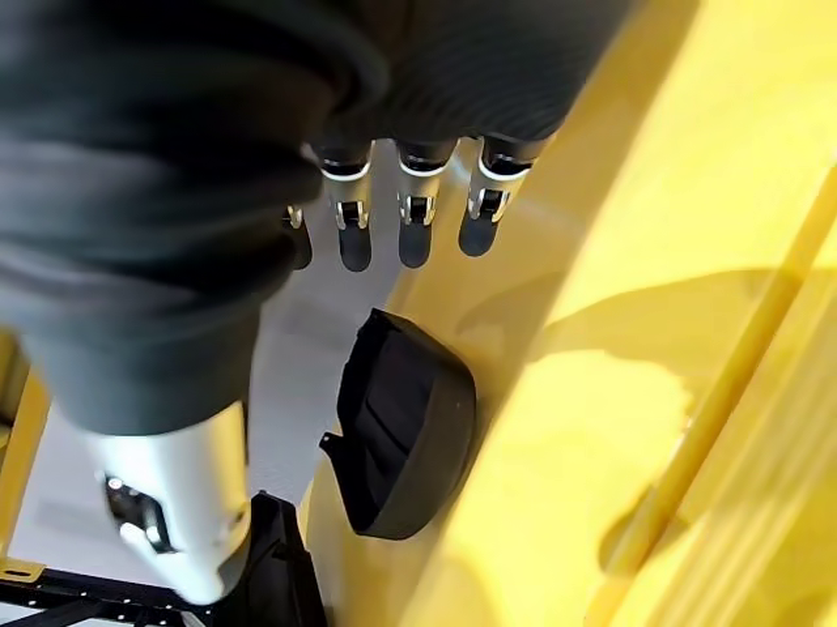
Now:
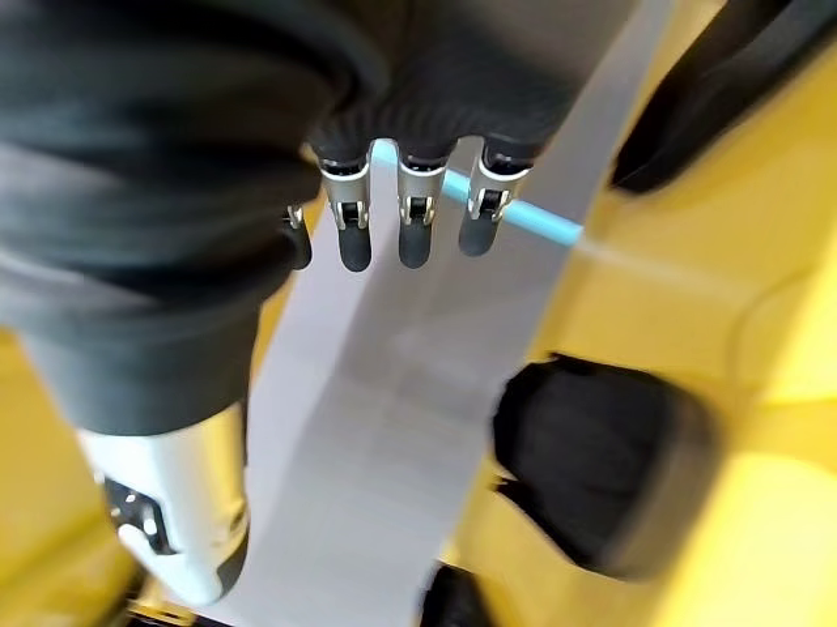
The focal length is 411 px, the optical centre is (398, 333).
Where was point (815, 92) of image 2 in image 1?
[614, 89]
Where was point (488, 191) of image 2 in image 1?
on the gripper
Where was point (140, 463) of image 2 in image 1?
on the gripper
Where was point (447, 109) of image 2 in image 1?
on the gripper
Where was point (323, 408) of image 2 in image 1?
hidden
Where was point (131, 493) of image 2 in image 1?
on the gripper
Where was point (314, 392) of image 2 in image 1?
hidden
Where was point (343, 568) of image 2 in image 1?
hidden
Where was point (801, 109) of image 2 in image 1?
[600, 106]
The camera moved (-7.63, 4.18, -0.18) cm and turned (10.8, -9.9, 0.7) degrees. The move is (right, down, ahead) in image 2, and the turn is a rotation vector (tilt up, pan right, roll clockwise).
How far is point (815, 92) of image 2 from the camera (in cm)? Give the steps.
In image 1: (614, 89)
Lens distortion: too large to triangulate
Depth ≈ 22.0 cm
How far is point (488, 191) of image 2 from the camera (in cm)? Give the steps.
In image 1: it moves with the camera, so can't triangulate
Depth ≈ 14.6 cm
